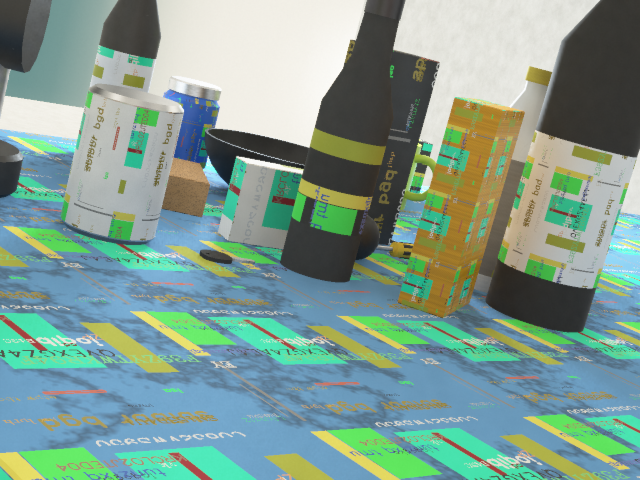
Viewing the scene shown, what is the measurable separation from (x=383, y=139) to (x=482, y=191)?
0.090 meters

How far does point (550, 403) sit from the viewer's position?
77.4 centimetres

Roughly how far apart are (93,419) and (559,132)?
0.548 meters

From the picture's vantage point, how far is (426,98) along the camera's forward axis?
1152mm

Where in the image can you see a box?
[259,203]

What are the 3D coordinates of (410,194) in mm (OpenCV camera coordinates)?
(109, -55, 1426)

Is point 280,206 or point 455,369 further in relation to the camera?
point 280,206

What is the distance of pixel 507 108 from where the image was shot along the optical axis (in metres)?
0.946

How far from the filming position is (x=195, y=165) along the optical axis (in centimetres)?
115.1

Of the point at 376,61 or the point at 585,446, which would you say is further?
the point at 376,61

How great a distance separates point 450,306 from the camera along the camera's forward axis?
37.10 inches

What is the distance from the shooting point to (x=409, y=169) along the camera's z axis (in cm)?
116.7

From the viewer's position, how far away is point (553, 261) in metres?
0.982

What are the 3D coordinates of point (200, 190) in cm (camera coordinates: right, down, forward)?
(-10.8, -4.5, 107.0)

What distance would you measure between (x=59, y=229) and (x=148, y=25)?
1.224 ft

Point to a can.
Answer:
[121,164]

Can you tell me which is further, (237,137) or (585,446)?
(237,137)

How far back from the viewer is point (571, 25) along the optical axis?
4783mm

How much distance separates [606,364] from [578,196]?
0.465 ft
